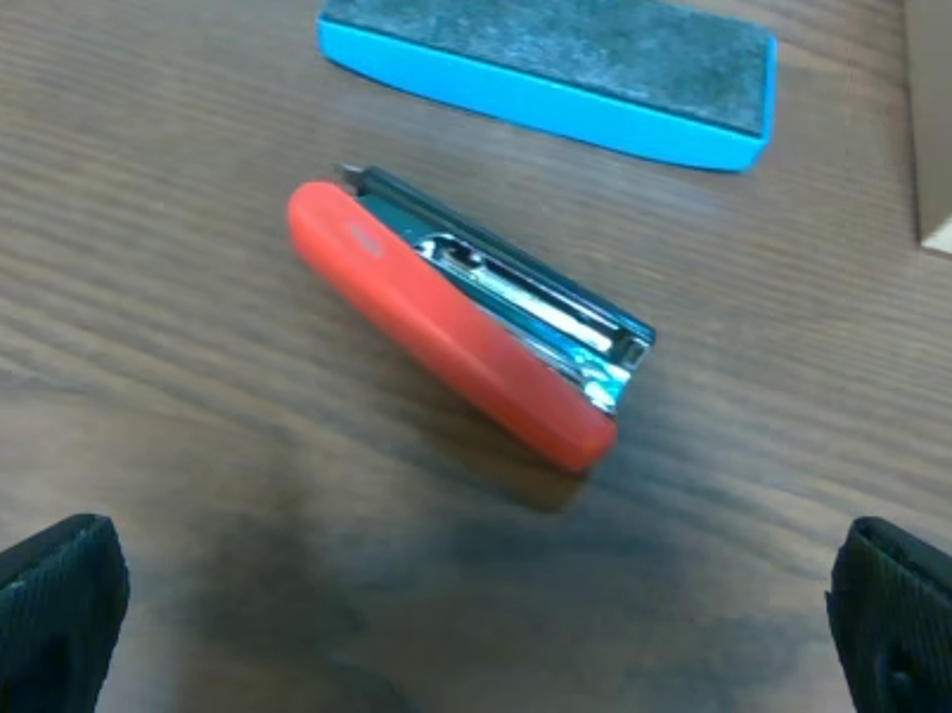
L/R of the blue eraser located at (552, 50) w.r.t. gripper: right
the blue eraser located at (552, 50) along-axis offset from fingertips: 7.0 inches
